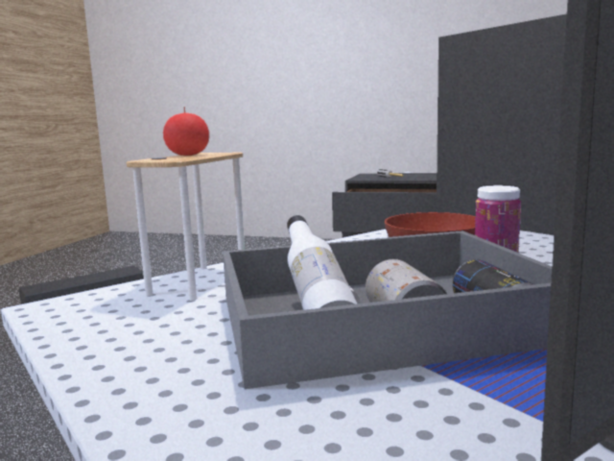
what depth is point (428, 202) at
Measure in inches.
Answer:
63.5
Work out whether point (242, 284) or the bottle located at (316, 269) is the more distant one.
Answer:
point (242, 284)
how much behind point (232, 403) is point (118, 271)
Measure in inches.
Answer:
87.2
